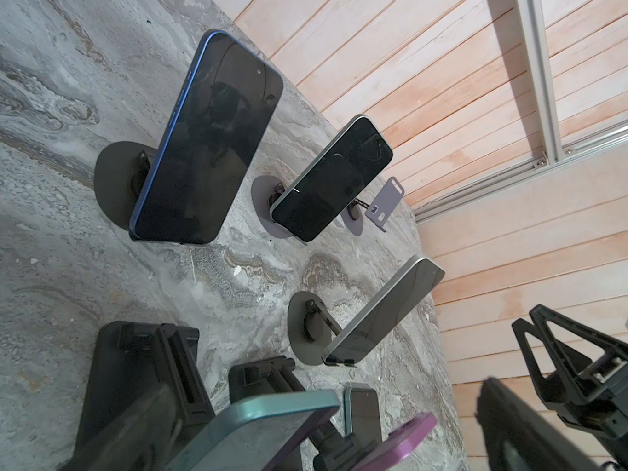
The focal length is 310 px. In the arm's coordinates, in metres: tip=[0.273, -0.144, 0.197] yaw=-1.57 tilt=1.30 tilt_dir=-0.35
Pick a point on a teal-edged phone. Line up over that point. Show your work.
Teal-edged phone: at (256, 423)
Spot straight below the gripper: (246, 407)
Offset right in the image ≈ 0.007 m
Offset up in the image ≈ -0.004 m
Image right, in the arm's axes = (cos(yaw), sin(yaw)) = (cos(-1.57), sin(-1.57)) = (0.001, -1.000)
Image up, in the arm's axes = (-sin(yaw), cos(yaw)) = (1.000, 0.001)
Move = offset right × image right + offset up × image up = 0.007 × (0.001, -1.000) + (-0.004) × (1.000, 0.001) = (-0.004, -0.007) m
Goal = tip + move = (0.273, -0.144) + (-0.004, -0.007) = (0.269, -0.151) m
Length of the move = √((-0.004)² + (-0.007)²) = 0.008 m
Lined up before the move (within 0.02 m)? 0.008 < 0.02, so yes
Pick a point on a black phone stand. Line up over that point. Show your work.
Black phone stand: at (160, 367)
Spot straight below the gripper: (246, 407)
Offset right in the image ≈ 0.012 m, ignoring height (the point only appears left of the landing spot because of the viewpoint)
Offset up in the image ≈ 0.031 m
Image right, in the arm's axes = (cos(yaw), sin(yaw)) = (cos(-1.57), sin(-1.57)) = (0.001, -1.000)
Image up, in the arm's axes = (-sin(yaw), cos(yaw)) = (1.000, 0.001)
Move = offset right × image right + offset up × image up = 0.012 × (0.001, -1.000) + 0.031 × (1.000, 0.001) = (0.031, -0.012) m
Goal = tip + move = (0.273, -0.144) + (0.031, -0.012) = (0.304, -0.156) m
Length of the move = √(0.031² + (-0.012)²) = 0.033 m
Lined up before the move (within 0.02 m)? 0.033 ≥ 0.02, so no
